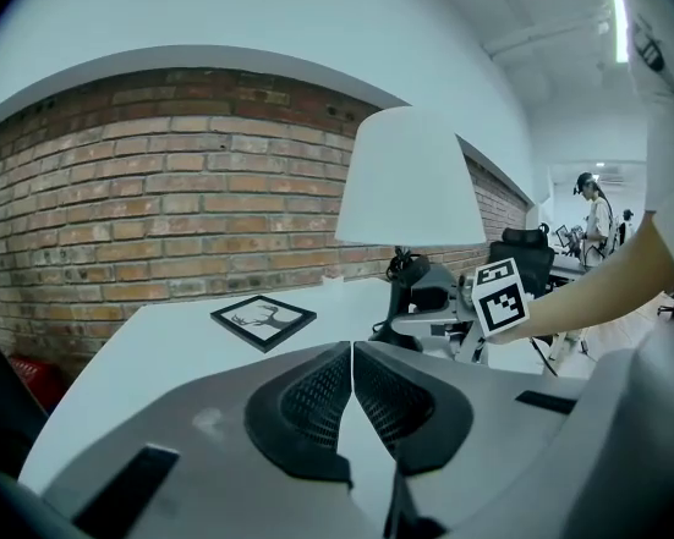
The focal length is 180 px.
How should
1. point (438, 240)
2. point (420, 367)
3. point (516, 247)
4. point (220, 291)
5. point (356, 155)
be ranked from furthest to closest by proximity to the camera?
1. point (516, 247)
2. point (220, 291)
3. point (356, 155)
4. point (438, 240)
5. point (420, 367)

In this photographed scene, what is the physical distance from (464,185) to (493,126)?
1.476 metres

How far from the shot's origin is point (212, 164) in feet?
1.344

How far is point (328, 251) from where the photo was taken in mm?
630

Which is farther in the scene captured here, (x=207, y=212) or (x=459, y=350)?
(x=207, y=212)

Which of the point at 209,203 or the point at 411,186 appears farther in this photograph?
the point at 209,203

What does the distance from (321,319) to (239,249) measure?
1.017 ft

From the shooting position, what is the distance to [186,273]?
0.446m

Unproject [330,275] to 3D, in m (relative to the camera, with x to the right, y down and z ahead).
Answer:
(-0.019, 0.020, 0.586)

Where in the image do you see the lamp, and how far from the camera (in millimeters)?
(405, 180), 173 millimeters

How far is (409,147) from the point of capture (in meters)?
0.169

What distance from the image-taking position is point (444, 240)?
0.163 metres

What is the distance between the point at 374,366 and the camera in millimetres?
83

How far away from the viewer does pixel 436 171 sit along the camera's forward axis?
166 millimetres

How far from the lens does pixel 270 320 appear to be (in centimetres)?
38.6

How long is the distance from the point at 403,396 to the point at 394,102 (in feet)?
2.598

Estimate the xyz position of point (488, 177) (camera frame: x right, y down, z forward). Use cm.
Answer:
(119.4, -70.4, 108.6)

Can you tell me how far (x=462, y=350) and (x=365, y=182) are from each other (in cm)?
26.6
